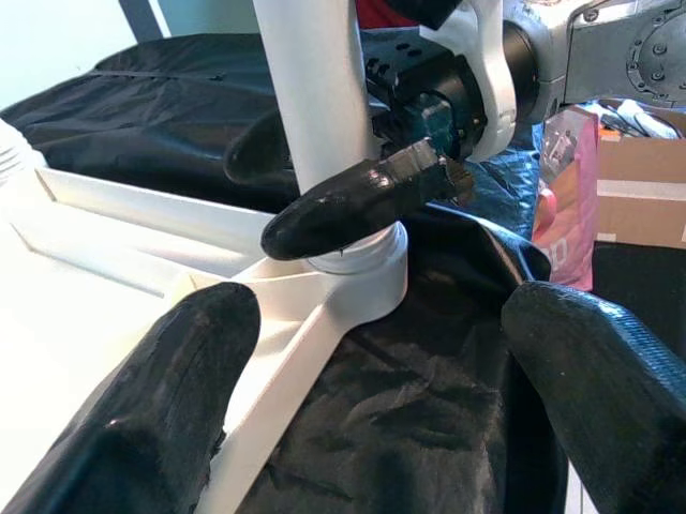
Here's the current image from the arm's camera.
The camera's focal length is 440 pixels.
Prompt: Can you measure the surface at 224,387 to the surface at 465,18 in mm? Roughly is fine. Number only.
Response: 154

Prompt: Can you measure the surface at 468,341 to the surface at 400,468 in mm? Roughly is fine. Number only.
Response: 63

Prompt: Can you measure the surface at 47,302 to the surface at 90,166 in mm? Roughly is fine. Number only.
Response: 141

